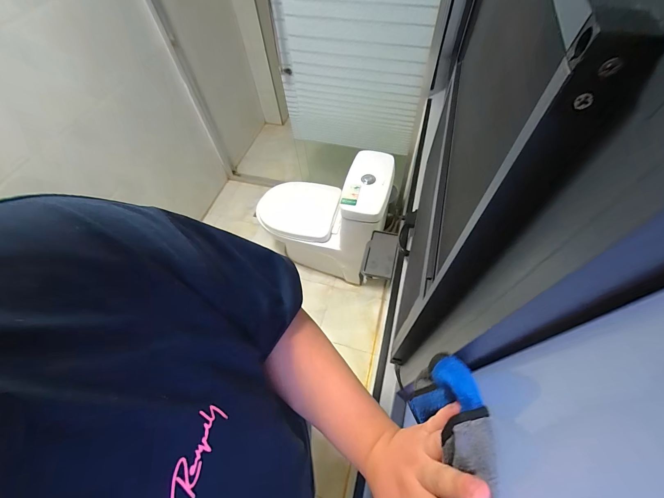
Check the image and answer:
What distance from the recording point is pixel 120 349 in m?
0.18

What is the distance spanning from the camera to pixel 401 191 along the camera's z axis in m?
1.69

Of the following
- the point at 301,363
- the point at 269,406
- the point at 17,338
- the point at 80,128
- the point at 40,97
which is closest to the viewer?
the point at 17,338

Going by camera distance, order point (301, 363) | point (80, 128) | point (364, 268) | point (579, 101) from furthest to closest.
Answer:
point (80, 128) > point (364, 268) > point (301, 363) > point (579, 101)

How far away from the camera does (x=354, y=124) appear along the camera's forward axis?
59.91 inches

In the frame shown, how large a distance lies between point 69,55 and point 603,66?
1.48 m

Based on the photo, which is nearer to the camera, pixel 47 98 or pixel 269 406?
pixel 269 406

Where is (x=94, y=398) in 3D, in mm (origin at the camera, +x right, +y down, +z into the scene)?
(-137, 86, 164)

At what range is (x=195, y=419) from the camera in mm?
203

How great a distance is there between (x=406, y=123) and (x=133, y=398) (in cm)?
146.5

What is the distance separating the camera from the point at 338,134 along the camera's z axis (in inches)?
64.31

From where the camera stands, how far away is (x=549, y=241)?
0.576ft

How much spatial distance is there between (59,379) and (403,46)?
1485mm

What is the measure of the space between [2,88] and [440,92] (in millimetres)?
1698

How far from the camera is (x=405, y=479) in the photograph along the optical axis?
10.22 inches

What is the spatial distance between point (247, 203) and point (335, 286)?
3.362ft

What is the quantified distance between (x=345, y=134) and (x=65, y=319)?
162.1 centimetres

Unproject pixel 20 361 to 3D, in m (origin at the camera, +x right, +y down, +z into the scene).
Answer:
(-0.162, 0.059, 0.148)

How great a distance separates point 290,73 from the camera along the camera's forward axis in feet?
4.66

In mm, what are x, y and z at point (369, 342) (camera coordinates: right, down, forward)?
(196, 484, 1469)

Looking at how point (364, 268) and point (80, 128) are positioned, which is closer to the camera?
point (364, 268)

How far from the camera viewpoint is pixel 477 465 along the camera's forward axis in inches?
8.10
